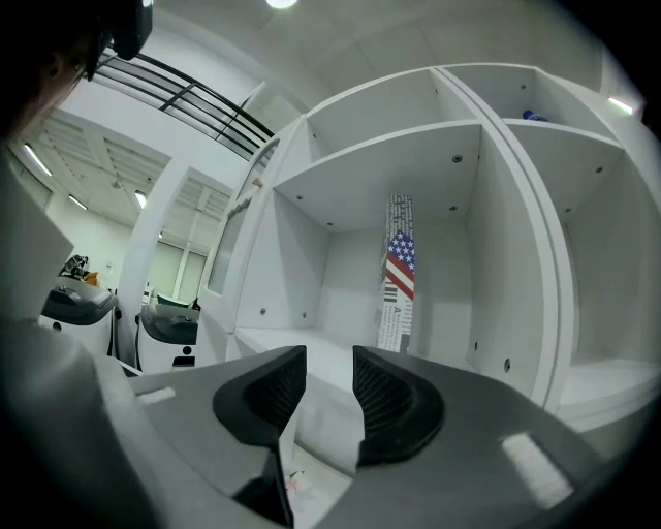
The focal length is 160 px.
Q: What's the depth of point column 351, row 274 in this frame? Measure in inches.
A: 16.9 in
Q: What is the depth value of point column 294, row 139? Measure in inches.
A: 14.6 in
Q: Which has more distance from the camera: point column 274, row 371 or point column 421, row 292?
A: Point column 421, row 292
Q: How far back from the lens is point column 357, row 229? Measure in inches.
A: 17.9 in
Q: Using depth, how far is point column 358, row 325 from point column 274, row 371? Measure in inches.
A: 13.2 in
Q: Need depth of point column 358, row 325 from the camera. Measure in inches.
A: 14.8 in
